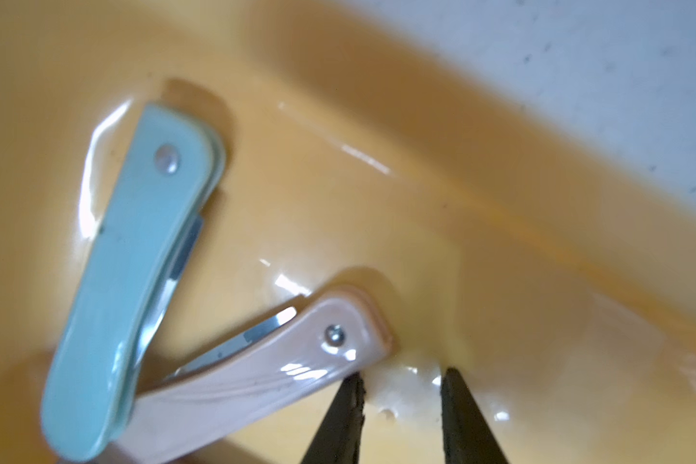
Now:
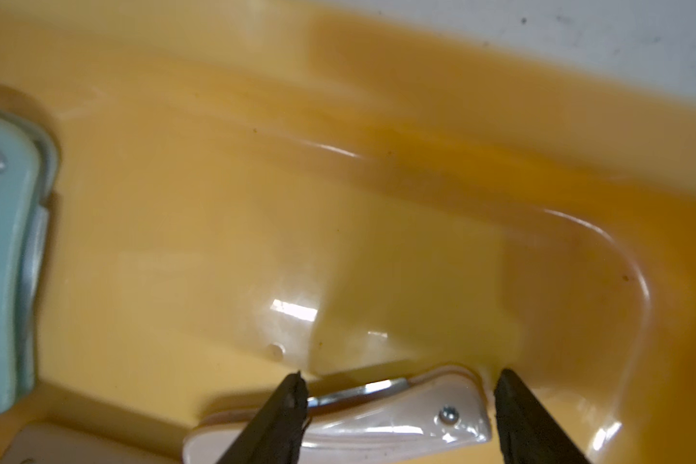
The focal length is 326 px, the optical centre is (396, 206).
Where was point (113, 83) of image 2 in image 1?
[313, 109]
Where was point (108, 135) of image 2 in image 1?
[287, 158]
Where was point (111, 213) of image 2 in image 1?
[261, 236]
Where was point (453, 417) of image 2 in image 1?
moved
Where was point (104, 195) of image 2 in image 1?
[260, 216]
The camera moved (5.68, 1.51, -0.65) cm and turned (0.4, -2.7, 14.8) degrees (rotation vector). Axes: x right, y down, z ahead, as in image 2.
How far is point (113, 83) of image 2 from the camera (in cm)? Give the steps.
In image 1: (313, 109)
Lens distortion: small, but non-square pixels can throw off triangulation
Depth ≈ 9.1 cm
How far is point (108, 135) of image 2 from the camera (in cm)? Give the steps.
In image 1: (287, 158)
Lens distortion: small
With the camera's turn undone = (287, 158) rotated by (-0.4, 2.7, -14.8) degrees = (296, 188)
Shift in x = 296 − 108 = 188 px
Pixels from centre = 296 − 396 = -100 px
Depth = (focal length × move right − pixels from centre × move ahead) ÷ shift = (326 × 5.68 − (-100) × (-0.65)) ÷ 188 = (1851.68 − 65) ÷ 188 = 1786.68 ÷ 188 = 9.5 cm
